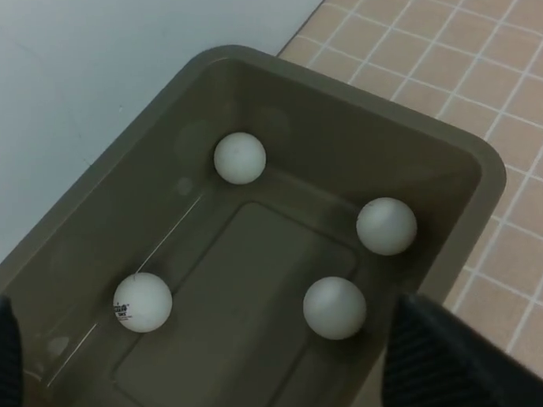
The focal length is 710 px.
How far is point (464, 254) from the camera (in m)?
0.399
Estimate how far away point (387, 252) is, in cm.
47.8
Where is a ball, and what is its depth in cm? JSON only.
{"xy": [335, 299], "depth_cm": 45.2}
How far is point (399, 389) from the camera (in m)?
0.110
